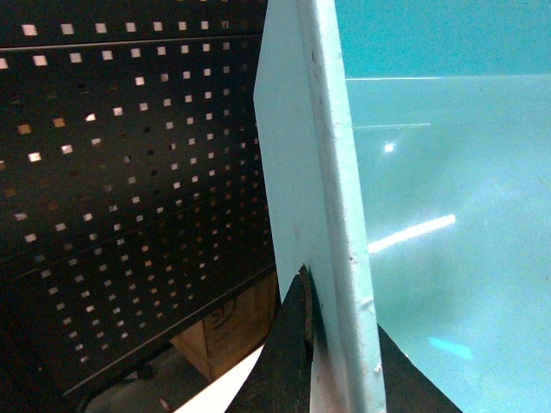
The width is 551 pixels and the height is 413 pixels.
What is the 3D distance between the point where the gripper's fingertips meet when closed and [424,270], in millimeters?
91

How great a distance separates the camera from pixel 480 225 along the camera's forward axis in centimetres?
17.7

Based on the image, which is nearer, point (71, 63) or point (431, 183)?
point (431, 183)

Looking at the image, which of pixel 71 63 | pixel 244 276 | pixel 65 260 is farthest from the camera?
pixel 244 276

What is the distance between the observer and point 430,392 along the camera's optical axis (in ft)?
0.200

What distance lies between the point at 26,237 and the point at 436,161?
513 mm

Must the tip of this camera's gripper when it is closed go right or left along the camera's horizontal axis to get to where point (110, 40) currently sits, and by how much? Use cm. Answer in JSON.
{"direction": "left", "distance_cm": 21.9}

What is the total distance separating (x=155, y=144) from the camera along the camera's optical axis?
20.64 inches

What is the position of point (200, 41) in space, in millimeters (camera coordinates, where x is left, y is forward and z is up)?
(120, 499, 251)

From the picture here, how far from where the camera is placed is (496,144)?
18.0cm

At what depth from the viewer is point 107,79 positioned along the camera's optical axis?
439mm

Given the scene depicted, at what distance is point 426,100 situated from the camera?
17.1cm

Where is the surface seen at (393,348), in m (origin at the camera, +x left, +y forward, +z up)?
(-0.022, 0.070, -0.027)

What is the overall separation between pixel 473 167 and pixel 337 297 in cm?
14.5

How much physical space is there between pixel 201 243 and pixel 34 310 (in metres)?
0.283

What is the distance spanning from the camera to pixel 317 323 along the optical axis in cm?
9.0

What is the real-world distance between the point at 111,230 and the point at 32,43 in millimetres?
271

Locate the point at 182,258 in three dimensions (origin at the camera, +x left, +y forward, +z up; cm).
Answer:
(19.4, 66.4, -8.3)

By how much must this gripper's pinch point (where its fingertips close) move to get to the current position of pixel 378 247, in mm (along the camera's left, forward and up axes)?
(-35, 60, 8)

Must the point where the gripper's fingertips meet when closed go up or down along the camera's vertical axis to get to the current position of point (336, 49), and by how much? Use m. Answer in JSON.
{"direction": "up", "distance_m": 0.051}

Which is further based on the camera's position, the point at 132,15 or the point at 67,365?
the point at 67,365

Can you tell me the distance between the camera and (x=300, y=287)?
0.091m

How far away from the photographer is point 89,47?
0.409 meters

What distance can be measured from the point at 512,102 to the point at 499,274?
90 millimetres

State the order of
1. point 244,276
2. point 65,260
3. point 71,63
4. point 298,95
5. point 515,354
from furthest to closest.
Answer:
point 244,276 > point 65,260 > point 71,63 > point 515,354 > point 298,95

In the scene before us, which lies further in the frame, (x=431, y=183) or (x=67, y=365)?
(x=67, y=365)

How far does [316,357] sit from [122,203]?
0.517 meters
